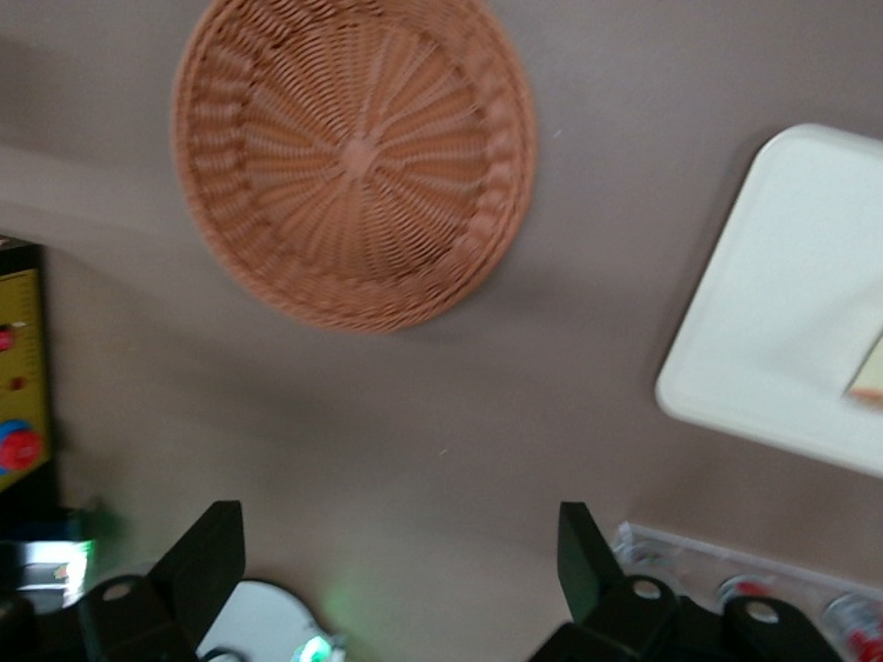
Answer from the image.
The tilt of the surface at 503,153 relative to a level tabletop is 57 degrees.
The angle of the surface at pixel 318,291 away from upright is 33 degrees.
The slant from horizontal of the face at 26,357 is 87 degrees.
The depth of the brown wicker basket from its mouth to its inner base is 4.7 cm.
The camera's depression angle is 70 degrees.
